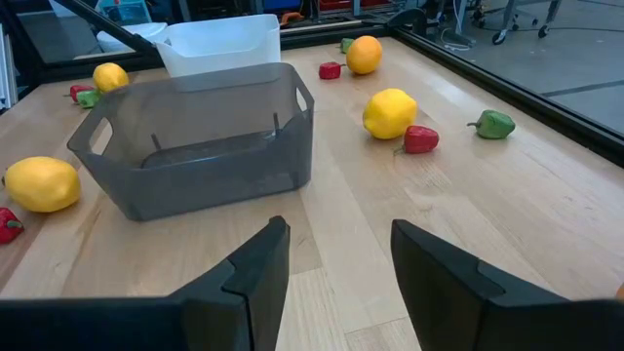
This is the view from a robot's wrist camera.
<question>If this photo were placed immediately to the right of another photo, would the green pepper at [494, 125] be closer to the join than to this photo's outer edge?
1) no 2) yes</question>
<answer>1)</answer>
<question>Annotating this image, I draw a line starting at the gripper and ending at the yellow lemon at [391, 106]. Does it head left or right?
1) left 2) right</question>
<answer>2)</answer>
<question>Does a push to the left in the image carry the green pepper at [494, 125] toward or away from the yellow lemon?
1) away from 2) toward</question>
<answer>2)</answer>
